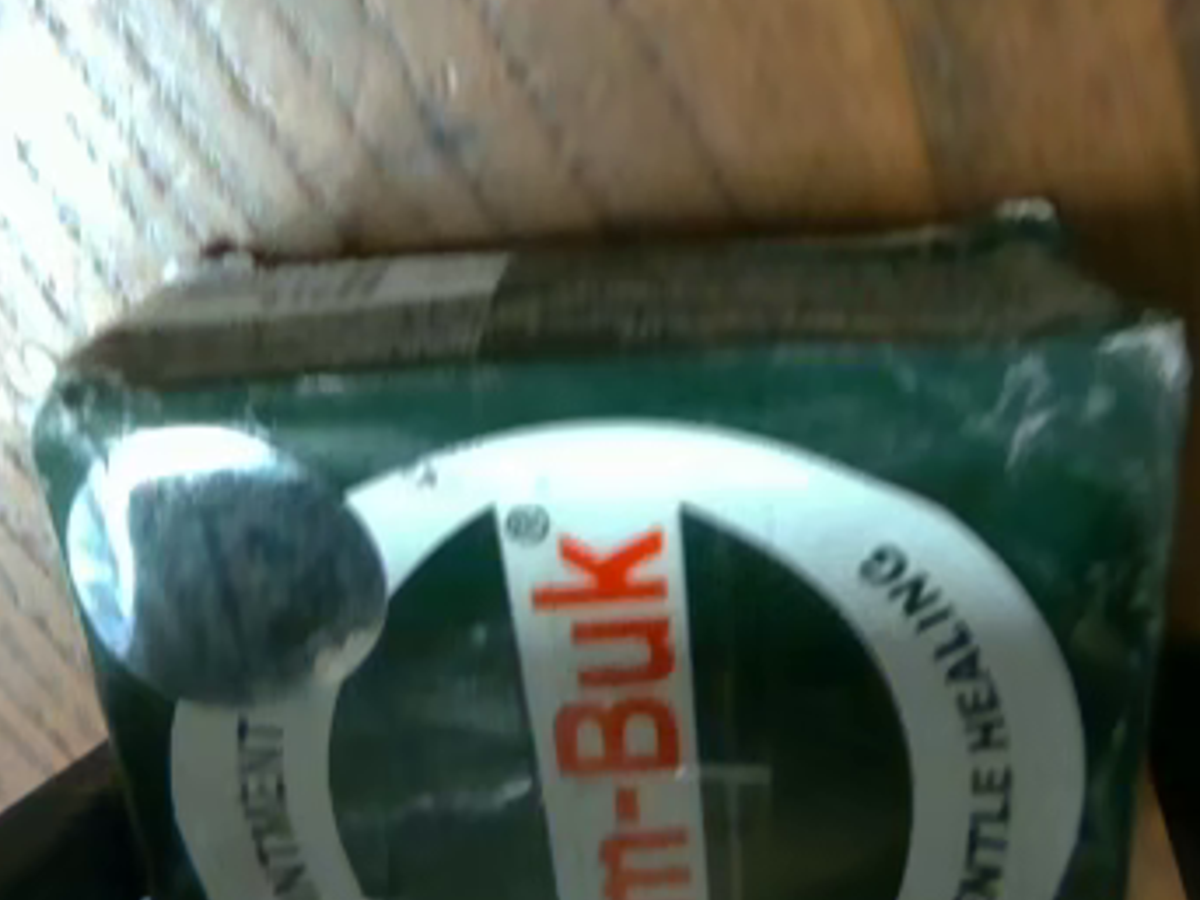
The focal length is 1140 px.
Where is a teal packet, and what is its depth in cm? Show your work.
Position in the image: (617, 558)
Opposite edges: (75, 591), (1159, 591)
Size in pixels = 1159 − 75 = 1084 px
True size ≈ 6.1 cm
Depth = focal length × true size / size in pixels = 1140 × 6.1 / 1084 = 6.4 cm
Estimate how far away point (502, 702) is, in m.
0.065
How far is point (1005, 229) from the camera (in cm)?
7.8
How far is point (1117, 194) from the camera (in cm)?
8.0
